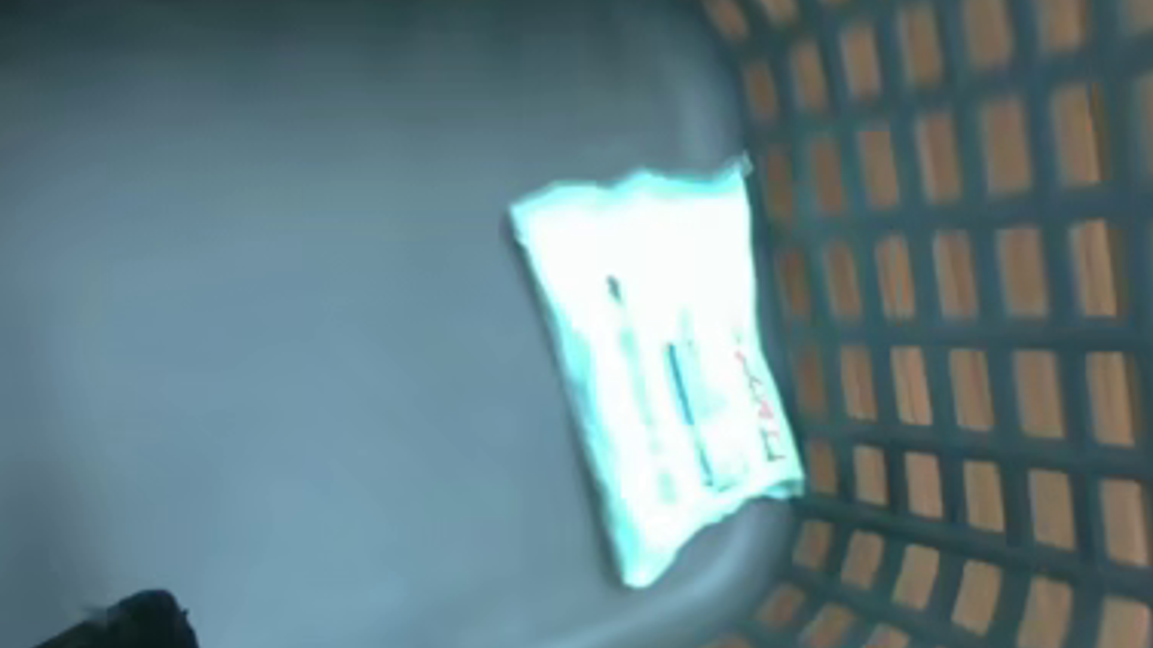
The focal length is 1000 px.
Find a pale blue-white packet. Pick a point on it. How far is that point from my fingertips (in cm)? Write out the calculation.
Where the fingertips would meet: pixel (687, 643), depth ~ 9.5 cm
Pale blue-white packet: pixel (659, 365), depth ~ 32.5 cm
Forward = object depth - fingertip depth = 32.5 - 9.5 = 23.0 cm
Right of the fingertips ~ -1.2 cm
Down from the fingertips ~ -1.0 cm
Straight-line distance = sqrt(forward**2 + right**2 + down**2) = sqrt(23.0**2 + (-1.2)**2 + (-1.0)**2) = 23.1 cm
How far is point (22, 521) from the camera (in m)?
0.244
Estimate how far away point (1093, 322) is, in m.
0.260
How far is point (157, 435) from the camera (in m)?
0.260
